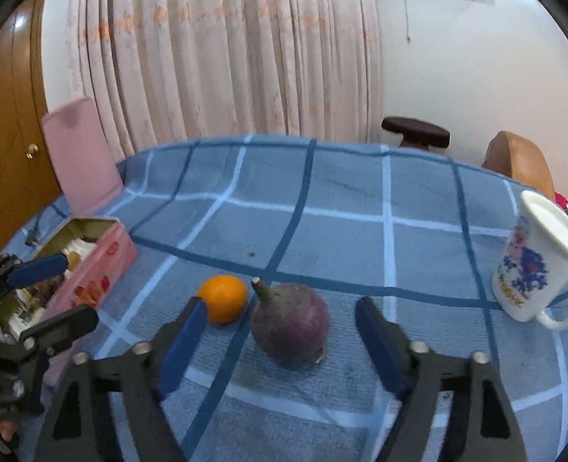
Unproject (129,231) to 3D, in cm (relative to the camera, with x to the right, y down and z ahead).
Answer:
(-21.4, -0.1, 27.5)

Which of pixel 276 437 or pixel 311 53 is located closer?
pixel 276 437

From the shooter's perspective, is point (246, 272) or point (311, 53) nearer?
point (246, 272)

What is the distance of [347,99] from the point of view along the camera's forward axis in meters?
1.73

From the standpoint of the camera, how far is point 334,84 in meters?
1.58

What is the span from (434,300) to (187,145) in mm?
427

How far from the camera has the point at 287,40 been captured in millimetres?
1084

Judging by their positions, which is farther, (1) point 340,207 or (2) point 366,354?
(1) point 340,207

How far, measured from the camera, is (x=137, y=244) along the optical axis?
0.822 feet

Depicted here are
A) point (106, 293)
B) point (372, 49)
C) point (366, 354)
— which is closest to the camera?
point (366, 354)

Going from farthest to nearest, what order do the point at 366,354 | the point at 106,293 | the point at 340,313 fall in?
the point at 106,293, the point at 340,313, the point at 366,354

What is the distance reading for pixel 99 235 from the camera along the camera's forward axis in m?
0.25

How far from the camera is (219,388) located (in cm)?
12.3

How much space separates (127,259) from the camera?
218 mm

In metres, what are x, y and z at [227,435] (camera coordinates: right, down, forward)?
(-0.033, 0.121, 0.096)

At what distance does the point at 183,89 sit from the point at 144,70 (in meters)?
0.23

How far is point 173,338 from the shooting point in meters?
0.07

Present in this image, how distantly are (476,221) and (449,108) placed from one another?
2.23 m

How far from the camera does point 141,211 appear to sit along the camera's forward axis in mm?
317

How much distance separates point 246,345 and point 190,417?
6.7 centimetres

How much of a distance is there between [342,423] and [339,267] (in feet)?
0.43

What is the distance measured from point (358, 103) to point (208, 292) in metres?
2.16

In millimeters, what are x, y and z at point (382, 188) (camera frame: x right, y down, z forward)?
(123, -53, 271)
